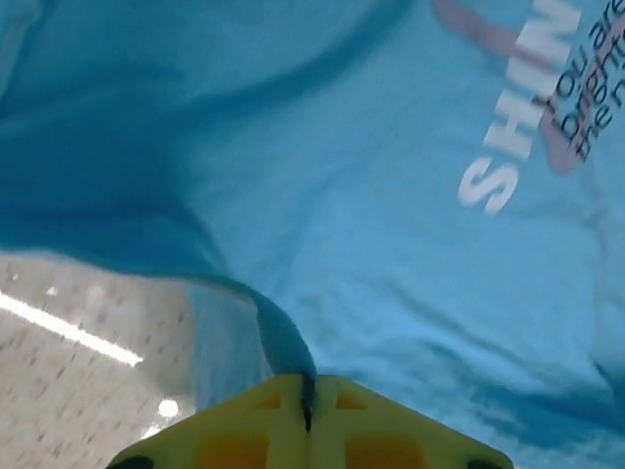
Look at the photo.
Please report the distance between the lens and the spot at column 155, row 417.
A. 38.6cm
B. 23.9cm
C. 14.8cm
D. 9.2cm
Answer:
B.
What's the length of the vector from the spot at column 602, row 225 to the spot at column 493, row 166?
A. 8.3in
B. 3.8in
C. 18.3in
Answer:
B.
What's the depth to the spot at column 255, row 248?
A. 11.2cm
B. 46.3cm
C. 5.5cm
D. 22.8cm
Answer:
D.
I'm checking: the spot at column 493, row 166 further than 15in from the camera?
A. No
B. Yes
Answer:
A.
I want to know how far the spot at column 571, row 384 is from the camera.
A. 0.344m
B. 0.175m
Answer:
A.
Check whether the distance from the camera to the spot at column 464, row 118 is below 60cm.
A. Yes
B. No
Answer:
A.
